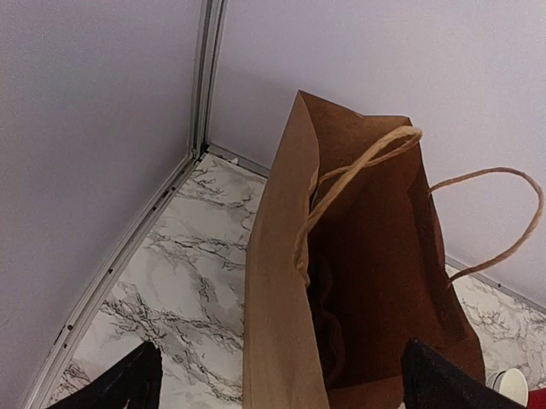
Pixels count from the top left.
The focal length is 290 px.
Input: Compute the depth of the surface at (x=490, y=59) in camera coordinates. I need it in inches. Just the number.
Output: 12
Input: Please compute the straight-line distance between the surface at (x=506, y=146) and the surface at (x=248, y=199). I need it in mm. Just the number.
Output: 480
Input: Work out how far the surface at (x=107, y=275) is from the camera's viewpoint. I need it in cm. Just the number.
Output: 40
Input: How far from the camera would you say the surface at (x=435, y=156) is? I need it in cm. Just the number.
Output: 45
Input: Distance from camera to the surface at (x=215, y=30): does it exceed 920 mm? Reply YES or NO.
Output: NO
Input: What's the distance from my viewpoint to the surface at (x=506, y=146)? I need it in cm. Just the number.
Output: 38
